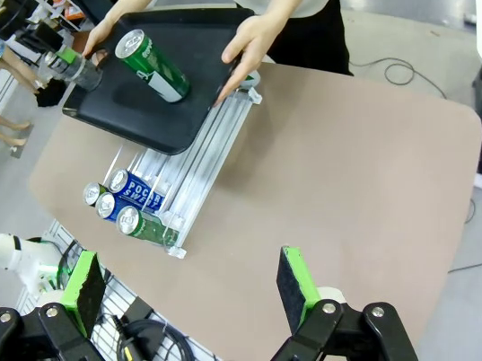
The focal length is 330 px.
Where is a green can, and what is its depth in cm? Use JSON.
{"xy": [135, 48], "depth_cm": 46.2}
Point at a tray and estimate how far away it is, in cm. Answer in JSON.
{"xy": [123, 107], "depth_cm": 64.4}
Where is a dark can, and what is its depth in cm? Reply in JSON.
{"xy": [126, 185], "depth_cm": 60.4}
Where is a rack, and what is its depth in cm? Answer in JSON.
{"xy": [185, 176], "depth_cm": 70.6}
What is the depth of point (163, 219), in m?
0.677
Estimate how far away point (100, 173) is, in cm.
86.9
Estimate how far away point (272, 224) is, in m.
0.572
